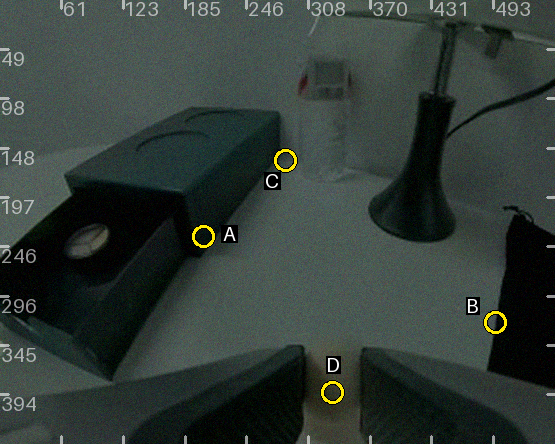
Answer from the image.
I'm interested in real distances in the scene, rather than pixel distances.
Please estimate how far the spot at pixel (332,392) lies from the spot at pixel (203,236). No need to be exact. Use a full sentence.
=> The actual distance between the spot at pixel (332,392) and the spot at pixel (203,236) is close to 19cm.
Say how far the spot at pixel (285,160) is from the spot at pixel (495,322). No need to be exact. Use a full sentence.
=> The spot at pixel (285,160) and the spot at pixel (495,322) sit about 34cm from each other.
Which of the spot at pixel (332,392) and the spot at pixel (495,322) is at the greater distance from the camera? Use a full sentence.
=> Between the spot at pixel (332,392) and the spot at pixel (495,322), the object deeper in the scene is the spot at pixel (495,322).
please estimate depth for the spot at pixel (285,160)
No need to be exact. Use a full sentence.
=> From where the picture was taken, the spot at pixel (285,160) is about 43cm away.
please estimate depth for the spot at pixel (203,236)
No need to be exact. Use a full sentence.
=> The distance between the lens and the spot at pixel (203,236) is 27cm.
